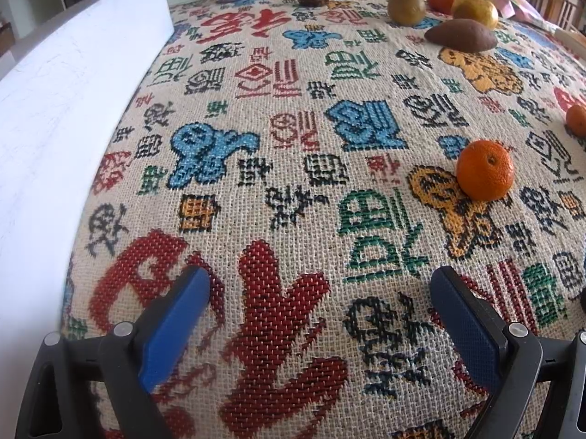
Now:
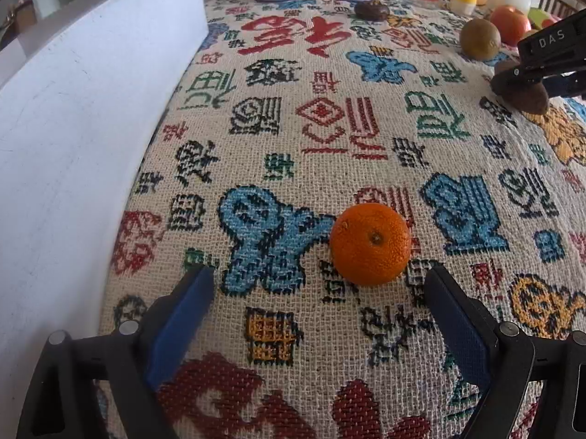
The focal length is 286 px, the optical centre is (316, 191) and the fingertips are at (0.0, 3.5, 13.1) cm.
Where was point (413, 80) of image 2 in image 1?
[336, 44]
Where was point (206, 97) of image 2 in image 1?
[169, 75]
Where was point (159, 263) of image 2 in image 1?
[126, 180]
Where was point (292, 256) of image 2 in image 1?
[219, 159]
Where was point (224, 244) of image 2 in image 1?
[172, 159]
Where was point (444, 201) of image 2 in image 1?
[345, 117]
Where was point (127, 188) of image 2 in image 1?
[106, 141]
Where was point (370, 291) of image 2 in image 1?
[274, 176]
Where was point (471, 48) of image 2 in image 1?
[397, 15]
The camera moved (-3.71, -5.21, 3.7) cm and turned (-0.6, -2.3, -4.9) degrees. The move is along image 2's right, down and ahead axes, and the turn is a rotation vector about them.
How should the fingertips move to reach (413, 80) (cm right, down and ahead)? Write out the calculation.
Same point in image 1: (336, 44)
Lens distortion: too large to triangulate
Depth ≈ 21.1 cm
Right of the camera ≈ 7.9 cm
Down from the camera ≈ -9.0 cm
Offset = (right, down, depth) − fingertips = (7.9, -9.0, 21.1) − (0.0, 3.5, 13.1) = (7.9, -12.5, 8.0) cm
Between the fingers? no
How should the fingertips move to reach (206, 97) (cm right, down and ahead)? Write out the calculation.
Same point in image 1: (169, 75)
Lens distortion: too large to triangulate
Depth ≈ 19.4 cm
Right of the camera ≈ -8.3 cm
Down from the camera ≈ -7.0 cm
Offset = (right, down, depth) − fingertips = (-8.3, -7.0, 19.4) − (0.0, 3.5, 13.1) = (-8.3, -10.5, 6.3) cm
Between the fingers? no
